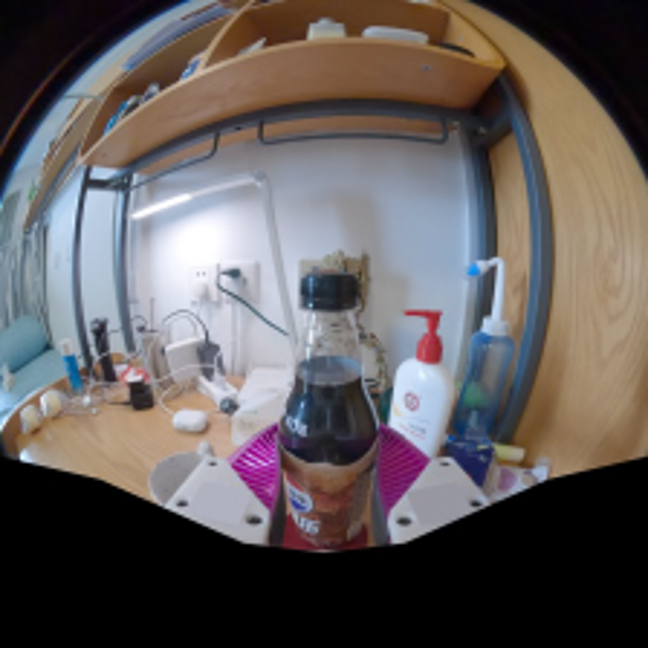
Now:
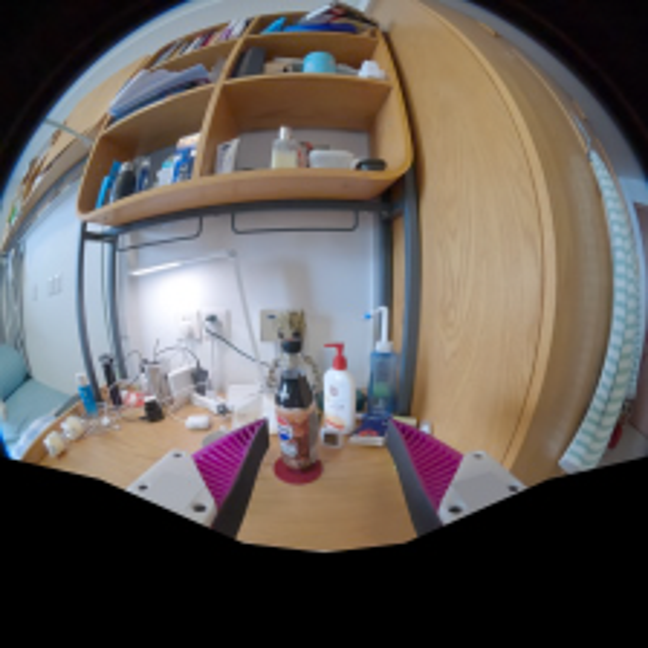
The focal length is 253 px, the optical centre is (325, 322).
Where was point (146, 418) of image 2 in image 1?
[129, 403]
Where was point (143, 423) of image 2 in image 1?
[126, 410]
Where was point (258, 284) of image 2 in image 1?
[301, 225]
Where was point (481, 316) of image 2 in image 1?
out of view
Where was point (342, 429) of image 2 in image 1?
hidden
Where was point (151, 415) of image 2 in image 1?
[136, 400]
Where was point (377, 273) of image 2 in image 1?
[475, 218]
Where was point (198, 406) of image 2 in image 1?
[202, 395]
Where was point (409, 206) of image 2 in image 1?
[518, 114]
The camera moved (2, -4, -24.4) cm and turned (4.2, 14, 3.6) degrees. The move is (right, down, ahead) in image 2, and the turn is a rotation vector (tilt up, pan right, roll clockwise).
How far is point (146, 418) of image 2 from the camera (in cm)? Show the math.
In image 1: (129, 403)
Lens distortion: too large to triangulate
Depth ≈ 48.2 cm
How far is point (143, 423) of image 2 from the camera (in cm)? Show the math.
In image 1: (126, 410)
Lens distortion: too large to triangulate
Depth ≈ 47.3 cm
